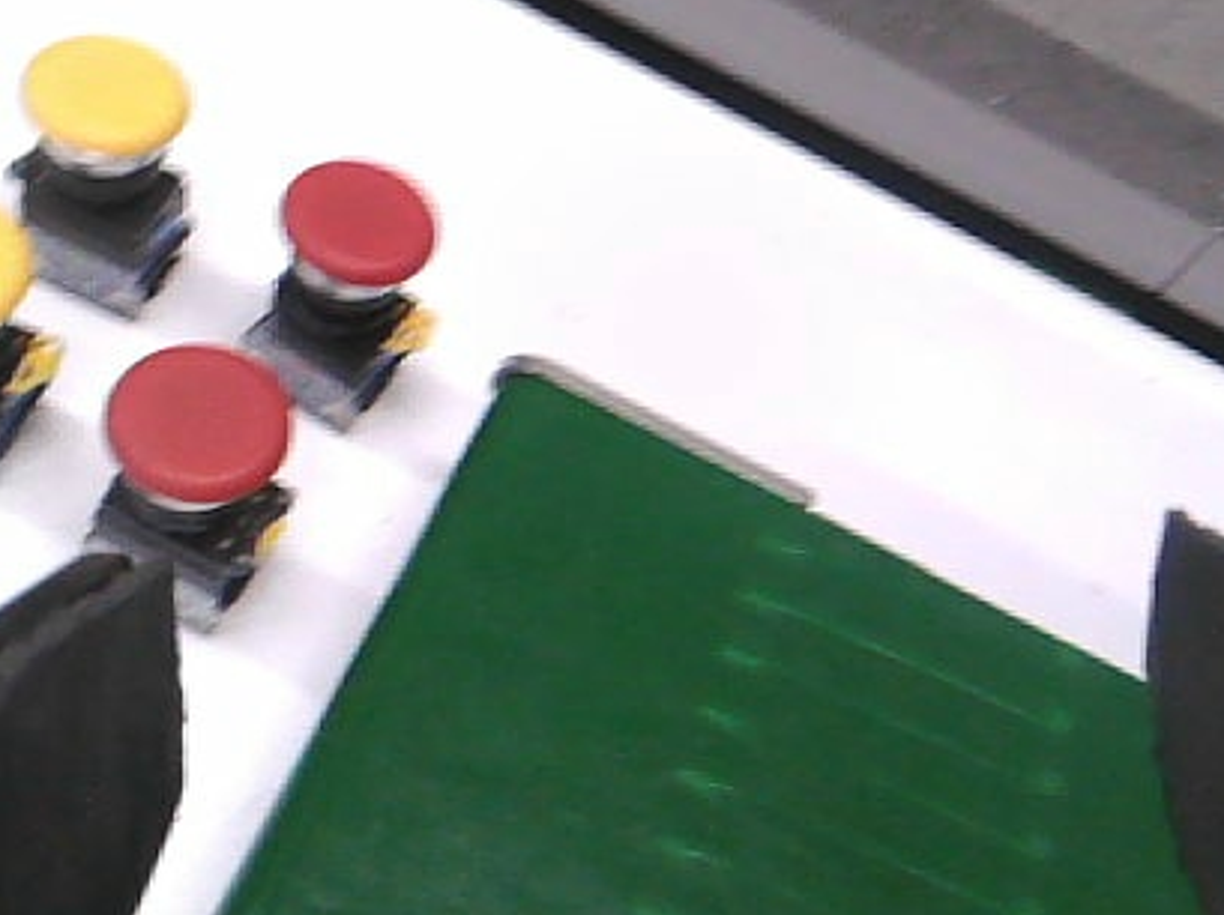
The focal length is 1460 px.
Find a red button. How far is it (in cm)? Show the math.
Location: (199, 414)
Edge pixels: (106, 424), (288, 424)
Size in the image = 288 - 106 = 182 px
True size ≈ 3.6 cm
Depth = focal length × true size / size in the image = 1460 × 3.6 / 182 = 28.9 cm
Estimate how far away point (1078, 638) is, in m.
0.438
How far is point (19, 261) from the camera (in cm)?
31.7
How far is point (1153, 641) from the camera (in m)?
0.109
